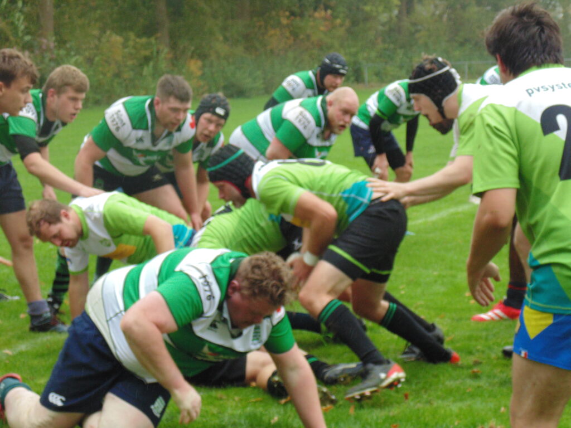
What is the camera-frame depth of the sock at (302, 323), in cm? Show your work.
Opposite edges: (288, 319), (320, 324)
Real span across the view ≈ 15.4 cm
Apparent span = √((320 − 288)² + (324 − 319)²) = 32 px
Focal length ≈ 1610 px
Depth = focal length × real span / apparent span = 1610 × 15.4 / 32 = 774.8 cm
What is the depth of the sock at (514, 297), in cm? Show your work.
Opposite edges: (523, 283), (515, 308)
Real span across the view ≈ 14.4 cm
Apparent span = √((523 − 515)² + (308 − 283)²) = 26 px
Depth = focal length × real span / apparent span = 1610 × 14.4 / 26 = 891.7 cm
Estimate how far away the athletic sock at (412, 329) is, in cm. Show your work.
Opposite edges: (385, 311), (449, 361)
Real span across the view ≈ 36.4 cm
Apparent span = √((449 − 385)² + (361 − 311)²) = 81 px
Depth = focal length × real span / apparent span = 1610 × 36.4 / 81 = 723.5 cm
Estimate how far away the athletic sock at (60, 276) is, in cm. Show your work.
Opposite edges: (64, 255), (56, 299)
Real span across the view ≈ 22.6 cm
Apparent span = √((64 − 56)² + (299 − 255)²) = 45 px
Depth = focal length × real span / apparent span = 1610 × 22.6 / 45 = 808.6 cm
